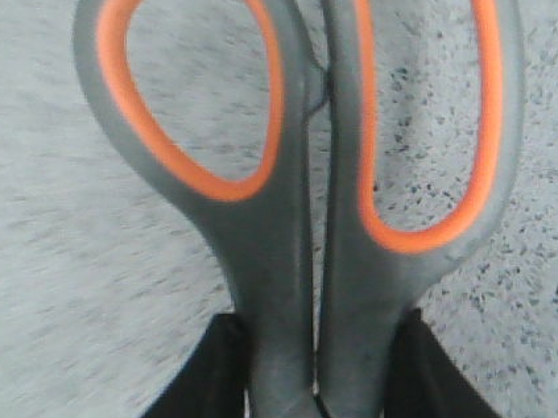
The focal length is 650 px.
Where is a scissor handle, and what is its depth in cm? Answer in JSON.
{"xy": [380, 264], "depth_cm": 11.2}
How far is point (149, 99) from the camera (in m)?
0.23
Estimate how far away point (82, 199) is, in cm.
23.9
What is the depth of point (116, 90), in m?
0.11
